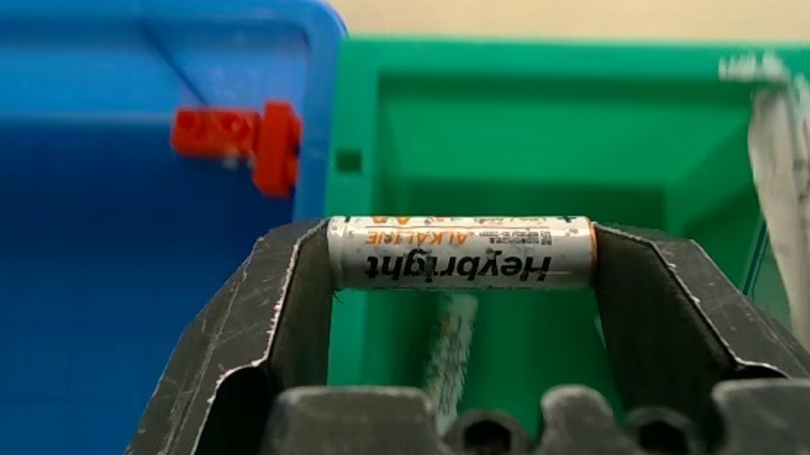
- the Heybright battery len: 5 cm
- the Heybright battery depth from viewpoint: 10 cm
